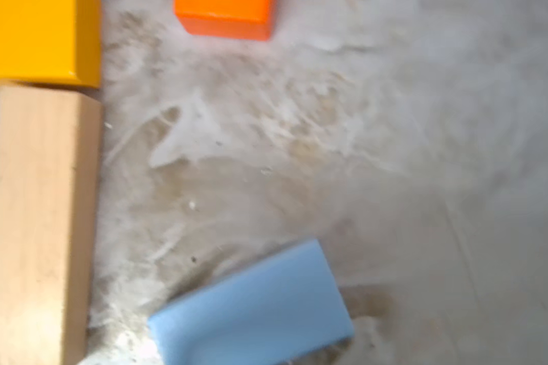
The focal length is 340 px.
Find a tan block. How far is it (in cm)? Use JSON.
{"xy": [41, 230], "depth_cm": 11.4}
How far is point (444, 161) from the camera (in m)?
0.11
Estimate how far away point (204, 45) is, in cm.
11.7
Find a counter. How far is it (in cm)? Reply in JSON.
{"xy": [490, 128], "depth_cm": 10.8}
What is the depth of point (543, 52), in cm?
10.4
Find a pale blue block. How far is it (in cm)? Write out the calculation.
Position in the image: (250, 312)
Endpoints: (161, 356), (336, 285)
Size in the image = sqrt((336 - 161)**2 + (356 - 285)**2) = 189 px
Actual size ~ 6.0 cm
Depth = focal length * actual size / size in the image = 340 * 6.0 / 189 = 10.8 cm
